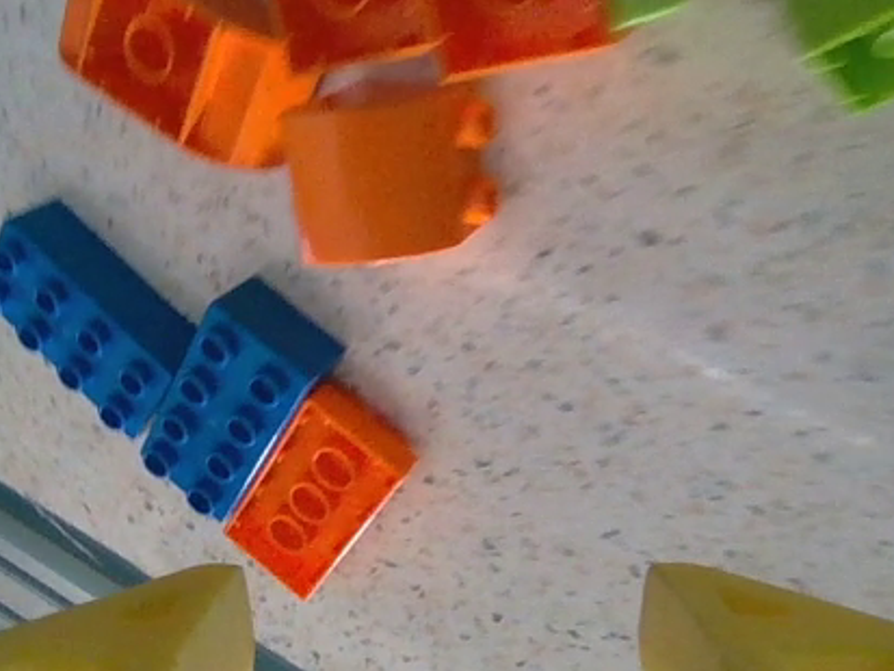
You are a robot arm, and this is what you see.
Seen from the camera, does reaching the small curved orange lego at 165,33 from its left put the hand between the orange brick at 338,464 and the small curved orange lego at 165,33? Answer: No.
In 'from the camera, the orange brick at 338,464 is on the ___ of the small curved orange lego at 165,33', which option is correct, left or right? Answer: Right.
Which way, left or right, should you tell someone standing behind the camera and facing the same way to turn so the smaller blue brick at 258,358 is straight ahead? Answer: Left.
